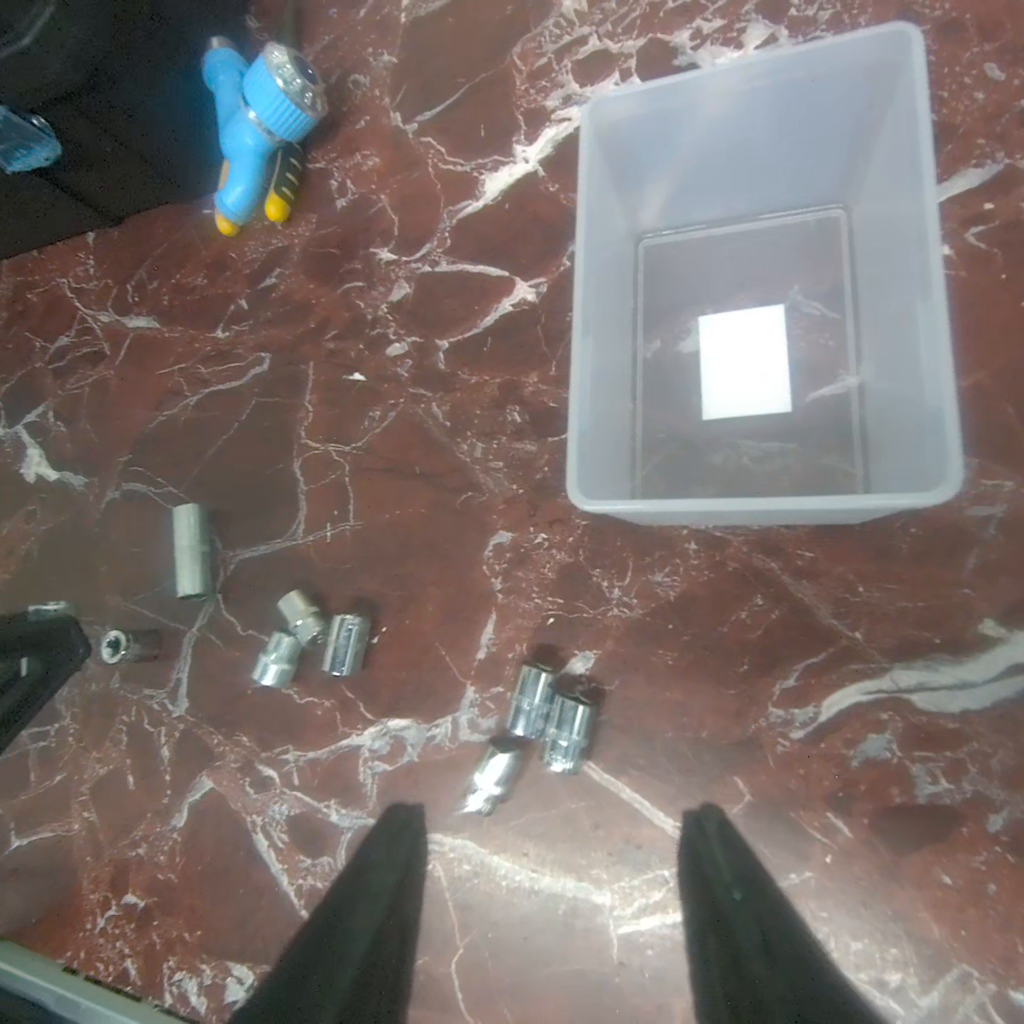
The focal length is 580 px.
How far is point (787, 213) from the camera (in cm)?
25.3
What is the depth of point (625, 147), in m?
0.23
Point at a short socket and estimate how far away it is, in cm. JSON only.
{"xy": [280, 659], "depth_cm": 27.7}
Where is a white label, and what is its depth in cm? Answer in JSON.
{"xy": [746, 335], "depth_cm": 24.9}
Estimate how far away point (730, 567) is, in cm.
23.5
